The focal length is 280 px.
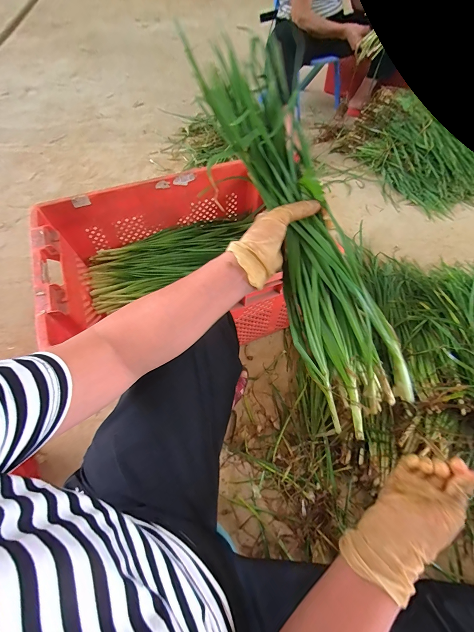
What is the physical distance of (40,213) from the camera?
0.661 meters

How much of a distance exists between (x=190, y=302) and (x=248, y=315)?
36.4cm

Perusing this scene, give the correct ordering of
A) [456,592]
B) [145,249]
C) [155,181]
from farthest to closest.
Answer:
[145,249], [155,181], [456,592]

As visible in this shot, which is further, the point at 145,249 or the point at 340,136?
the point at 340,136

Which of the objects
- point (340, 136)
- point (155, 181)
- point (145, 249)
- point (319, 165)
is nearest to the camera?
point (155, 181)

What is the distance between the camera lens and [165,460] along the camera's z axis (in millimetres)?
354

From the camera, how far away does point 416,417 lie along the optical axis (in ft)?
1.864

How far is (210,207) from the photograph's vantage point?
84.5cm

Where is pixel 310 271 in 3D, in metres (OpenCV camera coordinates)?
(0.090, -0.055, 0.343)

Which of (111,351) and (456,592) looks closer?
(111,351)

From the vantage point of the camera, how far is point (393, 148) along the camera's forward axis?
120.1 cm

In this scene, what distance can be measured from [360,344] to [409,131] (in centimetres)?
127.6

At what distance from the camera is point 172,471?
0.355 m

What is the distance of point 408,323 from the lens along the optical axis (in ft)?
2.374

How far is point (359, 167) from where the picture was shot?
4.192ft

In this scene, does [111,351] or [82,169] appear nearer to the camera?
[111,351]

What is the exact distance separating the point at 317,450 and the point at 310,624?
0.400 metres

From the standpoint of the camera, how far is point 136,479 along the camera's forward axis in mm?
347

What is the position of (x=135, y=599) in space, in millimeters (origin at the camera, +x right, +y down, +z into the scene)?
(-71, 197, 193)

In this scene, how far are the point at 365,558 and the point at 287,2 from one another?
1.908 meters

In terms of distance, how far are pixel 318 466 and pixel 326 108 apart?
181.9 centimetres

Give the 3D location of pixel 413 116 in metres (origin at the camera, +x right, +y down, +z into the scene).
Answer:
(0.732, -0.826, 1.146)

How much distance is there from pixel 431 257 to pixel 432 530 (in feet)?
3.254
